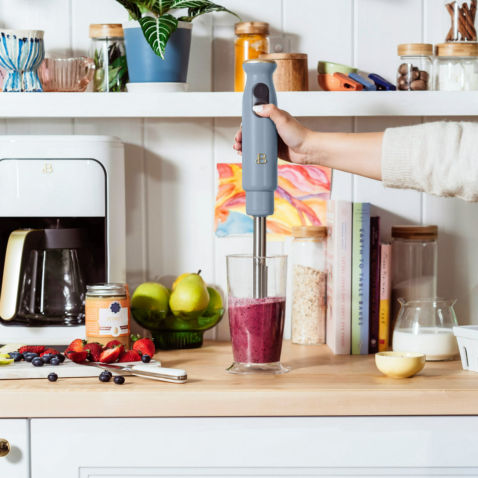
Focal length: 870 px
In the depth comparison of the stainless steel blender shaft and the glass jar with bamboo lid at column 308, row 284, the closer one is the stainless steel blender shaft.
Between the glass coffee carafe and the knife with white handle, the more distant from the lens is the glass coffee carafe.
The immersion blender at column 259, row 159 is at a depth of four feet.
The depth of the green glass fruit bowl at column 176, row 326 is four feet.
